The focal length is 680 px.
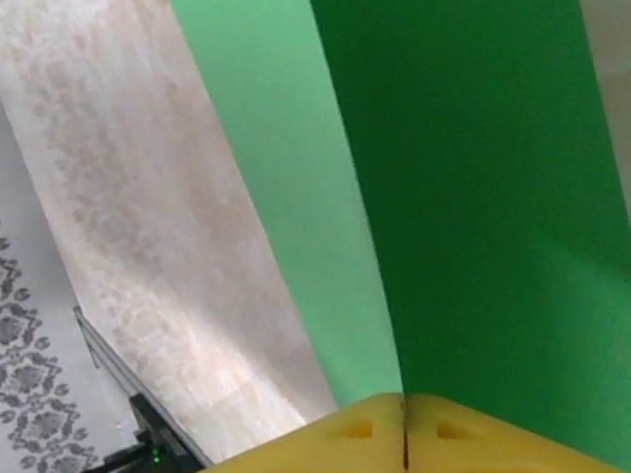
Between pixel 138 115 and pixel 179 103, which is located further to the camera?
pixel 138 115

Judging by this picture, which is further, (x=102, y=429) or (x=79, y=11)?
(x=102, y=429)

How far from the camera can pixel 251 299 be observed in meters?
0.260

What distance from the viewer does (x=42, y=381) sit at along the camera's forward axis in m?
0.779

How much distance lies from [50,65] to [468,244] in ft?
1.238

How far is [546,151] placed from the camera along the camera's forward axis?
9.3cm

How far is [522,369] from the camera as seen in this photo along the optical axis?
10.1cm

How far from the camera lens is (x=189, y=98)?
0.765ft

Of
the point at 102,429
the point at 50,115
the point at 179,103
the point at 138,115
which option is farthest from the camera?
the point at 102,429

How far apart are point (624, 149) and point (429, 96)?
1.17 inches

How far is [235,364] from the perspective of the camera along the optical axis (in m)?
0.314

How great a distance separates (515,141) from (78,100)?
33.7 cm

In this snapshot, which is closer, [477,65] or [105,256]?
[477,65]

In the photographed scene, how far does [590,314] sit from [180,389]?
1.248ft

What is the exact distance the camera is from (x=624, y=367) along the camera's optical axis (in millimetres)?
102

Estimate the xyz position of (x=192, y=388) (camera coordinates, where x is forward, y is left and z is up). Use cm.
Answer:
(41.5, 7.0, -8.8)

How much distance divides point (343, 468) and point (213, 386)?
0.999ft

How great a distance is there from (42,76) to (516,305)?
42.2 centimetres

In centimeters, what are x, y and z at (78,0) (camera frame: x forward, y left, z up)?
(30.6, 10.6, 10.6)

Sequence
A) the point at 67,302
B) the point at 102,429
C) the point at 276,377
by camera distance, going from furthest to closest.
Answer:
the point at 102,429
the point at 67,302
the point at 276,377

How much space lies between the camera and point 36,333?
767 millimetres

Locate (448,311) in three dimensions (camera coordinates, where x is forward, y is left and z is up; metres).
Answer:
(0.098, -0.019, -0.011)

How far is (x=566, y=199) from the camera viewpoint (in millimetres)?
95
